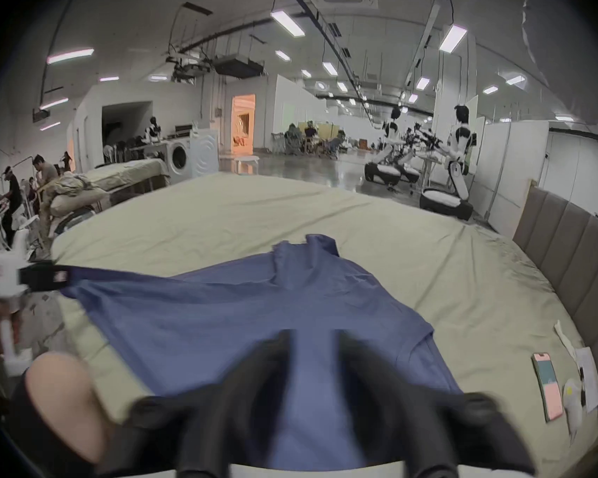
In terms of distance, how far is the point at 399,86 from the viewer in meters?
5.885

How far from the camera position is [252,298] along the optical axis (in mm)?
312

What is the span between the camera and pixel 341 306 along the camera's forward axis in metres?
0.272

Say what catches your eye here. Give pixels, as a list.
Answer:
- phone (546,386)

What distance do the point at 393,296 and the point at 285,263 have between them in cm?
21.8

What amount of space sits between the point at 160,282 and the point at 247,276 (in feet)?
0.551

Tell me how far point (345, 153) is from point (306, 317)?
7.797 metres

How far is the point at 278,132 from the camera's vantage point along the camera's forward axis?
22.810ft

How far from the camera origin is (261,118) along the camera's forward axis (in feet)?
21.691

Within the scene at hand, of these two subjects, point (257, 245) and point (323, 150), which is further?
point (323, 150)

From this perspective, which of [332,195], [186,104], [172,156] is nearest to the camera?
[332,195]

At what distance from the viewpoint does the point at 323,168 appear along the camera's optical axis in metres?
4.969

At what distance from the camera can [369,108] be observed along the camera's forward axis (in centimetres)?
659.1

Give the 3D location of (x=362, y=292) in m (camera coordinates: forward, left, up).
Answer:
(0.324, -0.109, -0.092)

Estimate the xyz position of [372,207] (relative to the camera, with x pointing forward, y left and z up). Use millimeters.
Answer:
(806, -309, 138)

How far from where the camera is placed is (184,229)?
51.9 cm

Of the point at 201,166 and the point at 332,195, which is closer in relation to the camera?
the point at 332,195

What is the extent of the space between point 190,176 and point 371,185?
3.101m
